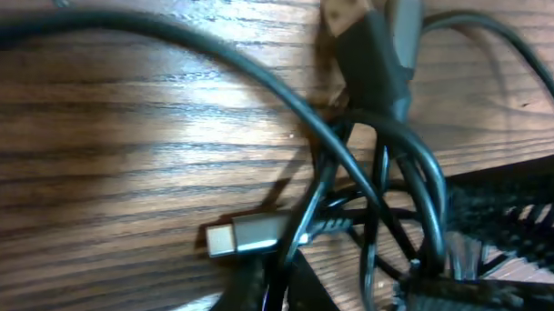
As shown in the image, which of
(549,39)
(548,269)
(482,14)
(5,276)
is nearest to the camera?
(5,276)

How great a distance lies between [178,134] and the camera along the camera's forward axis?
0.248 feet

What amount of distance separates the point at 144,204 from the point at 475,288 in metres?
0.081

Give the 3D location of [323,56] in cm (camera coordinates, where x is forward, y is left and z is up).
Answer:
(9.0, -1.4, 3.0)

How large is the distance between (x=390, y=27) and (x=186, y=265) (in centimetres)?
8.9

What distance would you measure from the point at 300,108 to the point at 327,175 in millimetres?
22

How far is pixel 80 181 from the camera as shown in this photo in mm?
68

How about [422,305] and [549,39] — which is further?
[549,39]

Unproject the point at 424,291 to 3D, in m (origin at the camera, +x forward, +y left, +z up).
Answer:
(0.071, -0.036, -0.033)

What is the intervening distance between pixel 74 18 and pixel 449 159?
0.477 feet

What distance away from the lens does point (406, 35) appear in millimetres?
83

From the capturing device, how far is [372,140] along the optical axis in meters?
0.108

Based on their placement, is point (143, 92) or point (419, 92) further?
point (419, 92)

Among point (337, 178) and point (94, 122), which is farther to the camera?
point (337, 178)

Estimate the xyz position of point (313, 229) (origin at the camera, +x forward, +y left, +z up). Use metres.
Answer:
(0.088, -0.011, -0.022)

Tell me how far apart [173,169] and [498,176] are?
93mm

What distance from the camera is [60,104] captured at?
0.063 m

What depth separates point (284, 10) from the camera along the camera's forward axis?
0.081m

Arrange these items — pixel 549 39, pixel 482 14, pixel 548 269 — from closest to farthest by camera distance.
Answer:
1. pixel 548 269
2. pixel 482 14
3. pixel 549 39

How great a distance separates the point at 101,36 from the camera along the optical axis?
63 millimetres

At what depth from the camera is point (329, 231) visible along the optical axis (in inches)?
3.62

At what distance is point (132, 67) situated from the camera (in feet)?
0.221
